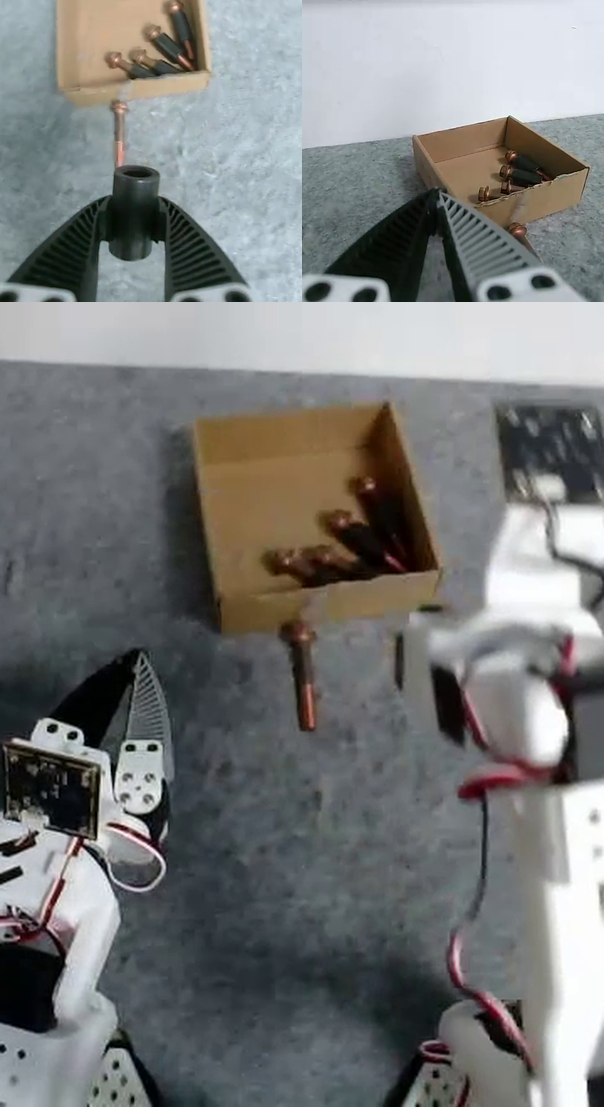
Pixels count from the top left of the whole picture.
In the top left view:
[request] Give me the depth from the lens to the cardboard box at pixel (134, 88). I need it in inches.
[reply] 11.5 in.
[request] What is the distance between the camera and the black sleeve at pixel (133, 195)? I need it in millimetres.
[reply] 108 mm.
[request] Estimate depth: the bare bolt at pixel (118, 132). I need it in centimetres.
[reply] 31.1 cm.
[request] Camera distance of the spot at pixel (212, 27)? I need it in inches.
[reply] 13.1 in.
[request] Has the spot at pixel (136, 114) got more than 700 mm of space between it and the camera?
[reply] Nope.
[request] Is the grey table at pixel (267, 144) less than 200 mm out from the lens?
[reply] Nope.
